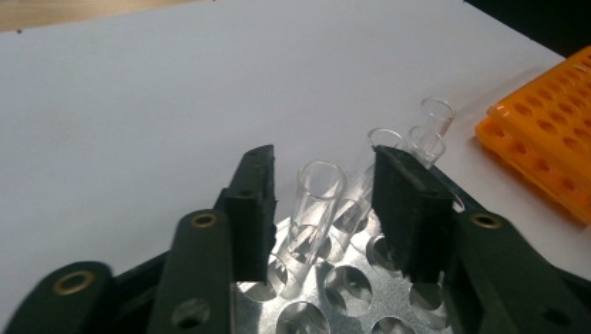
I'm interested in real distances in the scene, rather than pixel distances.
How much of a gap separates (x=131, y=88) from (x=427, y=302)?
0.27 meters

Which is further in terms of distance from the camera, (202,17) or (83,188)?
(202,17)

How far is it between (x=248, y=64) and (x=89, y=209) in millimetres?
195

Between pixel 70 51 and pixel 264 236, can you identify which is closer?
pixel 264 236

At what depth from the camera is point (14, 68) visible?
25.3cm

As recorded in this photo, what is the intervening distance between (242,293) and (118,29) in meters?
0.32

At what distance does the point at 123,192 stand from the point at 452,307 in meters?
0.20

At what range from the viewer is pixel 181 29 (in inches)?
12.98

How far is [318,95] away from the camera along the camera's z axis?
0.982ft

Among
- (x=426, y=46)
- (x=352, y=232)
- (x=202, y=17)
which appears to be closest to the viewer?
(x=352, y=232)

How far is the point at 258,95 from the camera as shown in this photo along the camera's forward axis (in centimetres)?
28.5

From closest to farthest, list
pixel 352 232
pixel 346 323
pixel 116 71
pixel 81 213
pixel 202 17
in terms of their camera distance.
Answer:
pixel 346 323
pixel 352 232
pixel 81 213
pixel 116 71
pixel 202 17

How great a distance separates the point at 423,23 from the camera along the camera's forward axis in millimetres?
439

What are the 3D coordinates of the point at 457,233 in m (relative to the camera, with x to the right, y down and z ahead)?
(0.037, 0.015, 0.070)

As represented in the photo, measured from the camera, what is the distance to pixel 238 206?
7.7cm

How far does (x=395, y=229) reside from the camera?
0.291 feet

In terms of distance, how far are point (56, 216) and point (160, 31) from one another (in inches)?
8.61

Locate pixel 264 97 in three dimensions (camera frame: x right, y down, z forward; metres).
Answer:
(-0.029, -0.065, 0.285)

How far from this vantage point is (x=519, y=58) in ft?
1.38

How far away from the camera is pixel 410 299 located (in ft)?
0.39

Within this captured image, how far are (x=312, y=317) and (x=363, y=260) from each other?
31 millimetres

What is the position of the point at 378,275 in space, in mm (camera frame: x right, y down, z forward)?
(33, 43, 123)
